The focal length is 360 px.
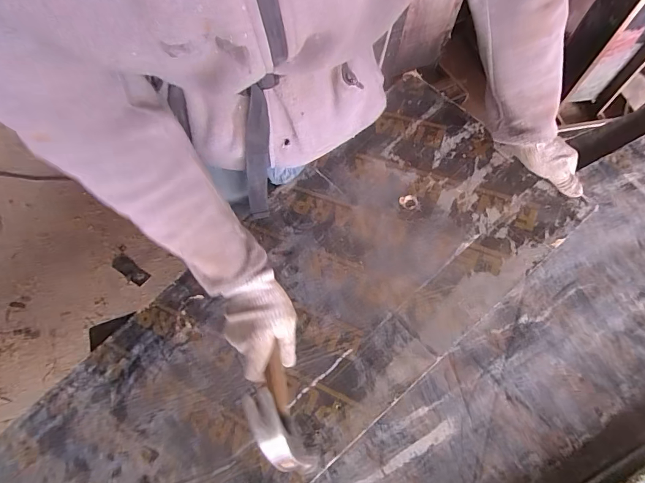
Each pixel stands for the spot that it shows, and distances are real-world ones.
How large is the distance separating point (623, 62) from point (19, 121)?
2224 mm

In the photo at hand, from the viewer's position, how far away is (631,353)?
1.951ft

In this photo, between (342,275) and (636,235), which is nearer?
(342,275)

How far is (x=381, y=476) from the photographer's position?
1.814 ft

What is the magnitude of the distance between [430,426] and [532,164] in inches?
17.38

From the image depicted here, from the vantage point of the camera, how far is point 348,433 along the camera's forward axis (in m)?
0.507

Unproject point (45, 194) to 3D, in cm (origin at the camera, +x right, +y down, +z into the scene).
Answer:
(-128.0, -21.6, 169.0)

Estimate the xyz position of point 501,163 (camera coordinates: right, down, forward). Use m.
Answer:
(0.302, -0.131, 0.590)

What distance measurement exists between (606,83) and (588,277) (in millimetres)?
1597

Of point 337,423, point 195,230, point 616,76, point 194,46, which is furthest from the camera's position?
point 616,76

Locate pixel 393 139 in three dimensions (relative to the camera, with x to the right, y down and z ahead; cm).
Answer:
(13.0, -18.6, 64.4)

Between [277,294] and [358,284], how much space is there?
0.525 feet

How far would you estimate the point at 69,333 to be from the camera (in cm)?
136.1

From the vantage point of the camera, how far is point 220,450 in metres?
0.536

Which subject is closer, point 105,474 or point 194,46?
point 194,46

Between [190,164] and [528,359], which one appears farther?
[528,359]

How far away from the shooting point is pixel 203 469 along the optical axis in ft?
1.746

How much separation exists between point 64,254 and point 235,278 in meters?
1.481

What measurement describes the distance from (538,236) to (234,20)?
52.3 centimetres

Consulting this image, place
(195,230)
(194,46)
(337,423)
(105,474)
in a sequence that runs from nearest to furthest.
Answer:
1. (194,46)
2. (195,230)
3. (337,423)
4. (105,474)

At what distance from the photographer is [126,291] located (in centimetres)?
142.2

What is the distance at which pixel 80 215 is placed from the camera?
161.9 cm

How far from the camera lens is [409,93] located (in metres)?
0.668
